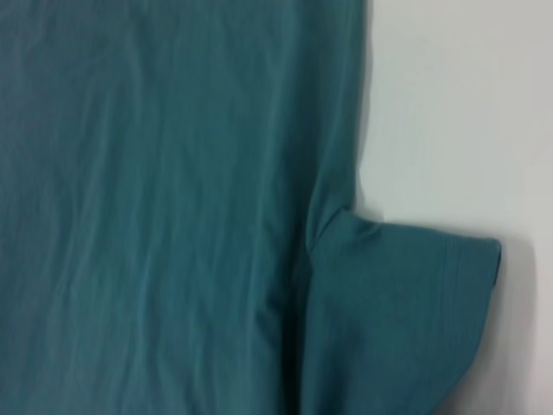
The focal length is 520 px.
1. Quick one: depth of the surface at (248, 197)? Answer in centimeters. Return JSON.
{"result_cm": 30.4}
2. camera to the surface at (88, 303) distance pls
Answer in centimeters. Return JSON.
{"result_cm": 35.3}
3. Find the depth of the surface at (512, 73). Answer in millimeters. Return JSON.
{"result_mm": 244}
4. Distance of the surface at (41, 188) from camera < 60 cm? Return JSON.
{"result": true}
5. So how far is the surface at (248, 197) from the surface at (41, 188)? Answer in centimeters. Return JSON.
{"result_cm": 22.6}
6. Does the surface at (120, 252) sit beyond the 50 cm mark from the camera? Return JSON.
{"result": false}
